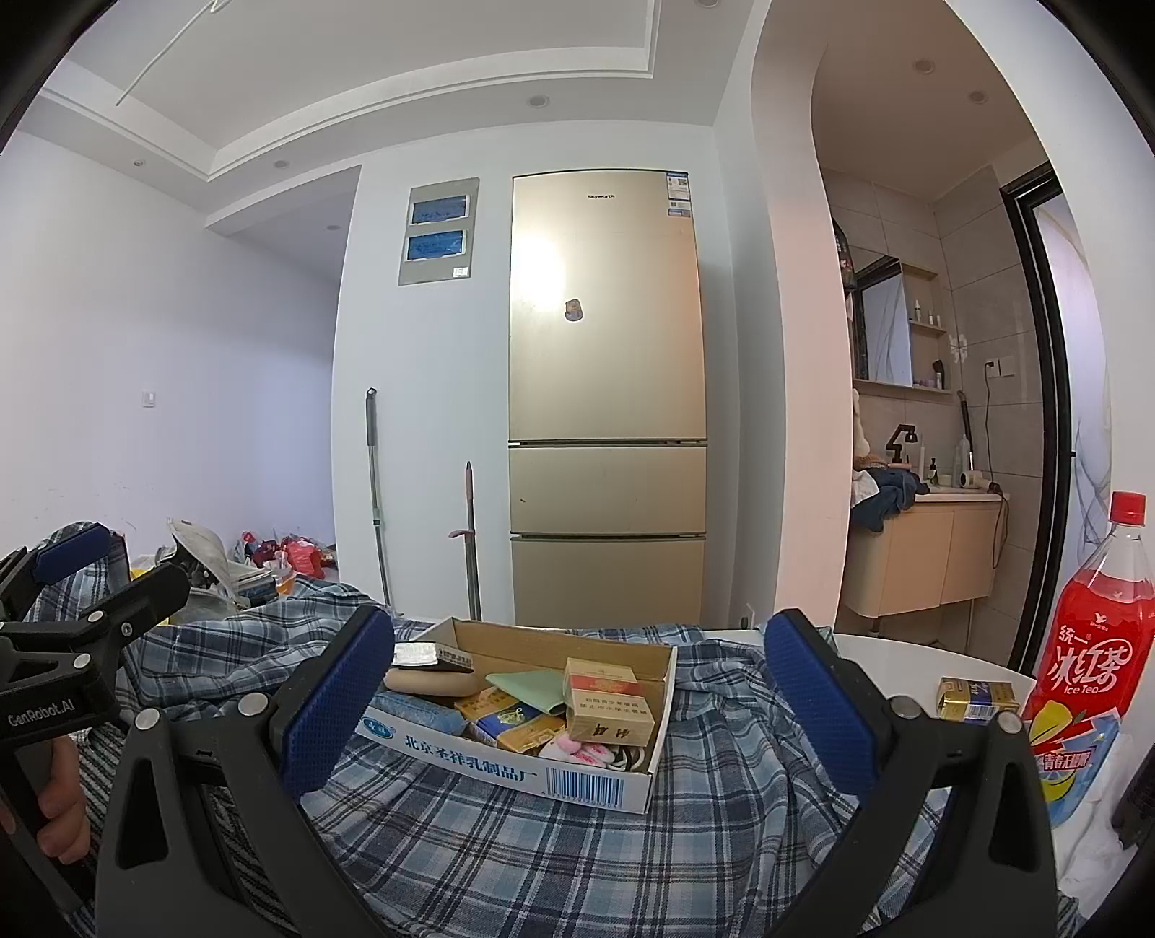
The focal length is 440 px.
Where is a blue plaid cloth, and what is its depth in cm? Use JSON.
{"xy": [731, 763], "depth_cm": 25.5}
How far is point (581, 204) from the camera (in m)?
1.072
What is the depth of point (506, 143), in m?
1.548
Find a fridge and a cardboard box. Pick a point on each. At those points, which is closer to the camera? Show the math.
Fridge: pixel (607, 376), depth ≈ 111.3 cm
Cardboard box: pixel (503, 649), depth ≈ 42.9 cm
Compare the depths: 42.9 < 111.3
Closer to the camera: cardboard box
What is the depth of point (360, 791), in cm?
21.7
